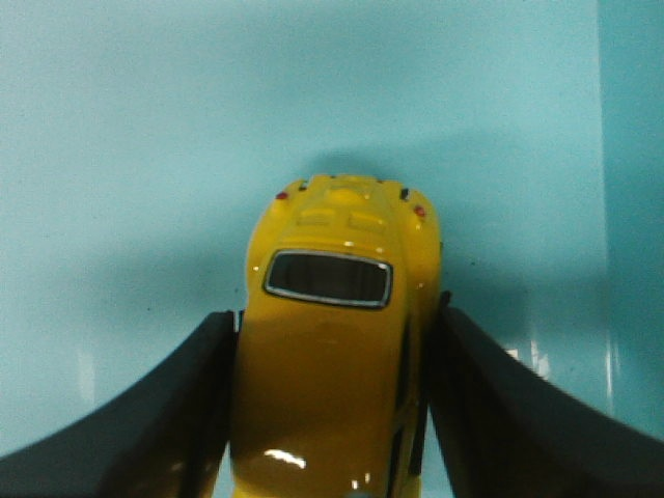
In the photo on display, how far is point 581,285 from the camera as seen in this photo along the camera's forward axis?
0.164 metres

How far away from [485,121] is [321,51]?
0.059m

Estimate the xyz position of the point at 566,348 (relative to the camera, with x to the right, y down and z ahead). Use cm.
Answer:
(7.5, 3.9, 16.4)

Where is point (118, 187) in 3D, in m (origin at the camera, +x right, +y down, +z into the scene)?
(-0.073, -0.013, 0.175)

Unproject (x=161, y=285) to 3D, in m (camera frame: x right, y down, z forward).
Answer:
(-0.058, 0.020, 0.174)

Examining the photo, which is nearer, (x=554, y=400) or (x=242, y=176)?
(x=554, y=400)

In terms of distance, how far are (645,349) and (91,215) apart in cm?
18.0

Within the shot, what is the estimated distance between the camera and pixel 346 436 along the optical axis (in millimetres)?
94

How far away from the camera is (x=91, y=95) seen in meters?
0.175

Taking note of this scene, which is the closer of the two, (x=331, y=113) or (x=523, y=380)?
(x=523, y=380)

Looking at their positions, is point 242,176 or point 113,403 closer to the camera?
point 113,403

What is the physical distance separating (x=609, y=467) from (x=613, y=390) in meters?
0.119

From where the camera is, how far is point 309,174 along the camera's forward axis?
0.170 meters

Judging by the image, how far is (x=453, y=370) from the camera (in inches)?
3.97

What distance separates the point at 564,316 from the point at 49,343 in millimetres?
173

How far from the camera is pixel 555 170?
16.4 centimetres

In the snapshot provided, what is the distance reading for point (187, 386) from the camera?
0.273 ft

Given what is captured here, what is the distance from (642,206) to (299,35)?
0.118 metres

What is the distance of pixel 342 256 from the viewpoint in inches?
4.12

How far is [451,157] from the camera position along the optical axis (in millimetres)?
167

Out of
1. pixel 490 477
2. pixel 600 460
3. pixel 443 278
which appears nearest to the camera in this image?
pixel 600 460

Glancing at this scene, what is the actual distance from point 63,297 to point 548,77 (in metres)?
0.177

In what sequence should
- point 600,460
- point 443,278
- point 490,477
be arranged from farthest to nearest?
point 443,278 → point 490,477 → point 600,460
